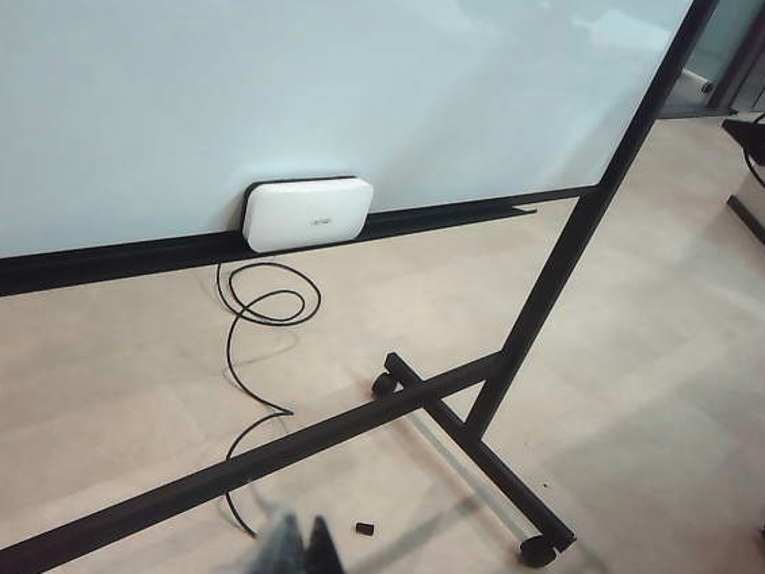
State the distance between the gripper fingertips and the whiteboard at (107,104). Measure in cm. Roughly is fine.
39
